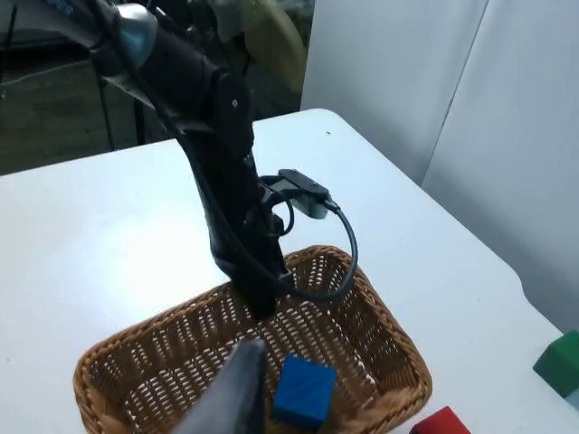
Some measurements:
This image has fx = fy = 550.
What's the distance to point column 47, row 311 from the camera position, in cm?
About 64.4 centimetres.
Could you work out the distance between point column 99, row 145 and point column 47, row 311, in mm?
Just about 1685 millimetres.
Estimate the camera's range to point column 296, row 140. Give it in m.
Point column 296, row 140 sits about 0.983 metres away.
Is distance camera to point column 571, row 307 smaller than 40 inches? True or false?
true
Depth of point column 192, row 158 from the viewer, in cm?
Around 45.7 centimetres.
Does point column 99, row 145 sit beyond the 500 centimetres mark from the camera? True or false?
false
